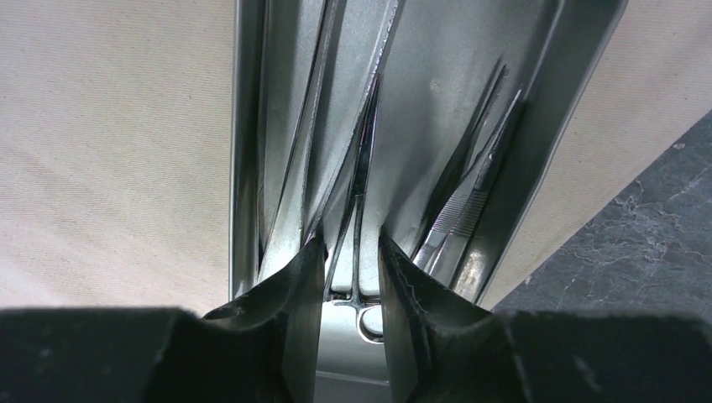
between the spot at (129, 65) and the spot at (490, 252) which is further from camera
Tell me briefly. The spot at (490, 252) is the more distant one.
between the spot at (654, 210) and the spot at (604, 71) which is further from camera
Tell me briefly. The spot at (654, 210) is the more distant one.
What is the distance between the camera and the spot at (510, 211)? Tell me briefly. It's 13.2 centimetres away.
camera to the spot at (91, 173) distance pls
Tell me briefly. That's 13.7 centimetres.
The spot at (416, 117) — depth? Tell me briefly. The depth is 12.3 centimetres.
Please compute the straight-line distance between the spot at (654, 210) and the spot at (490, 252). Tell me briefly. About 6.7 centimetres.
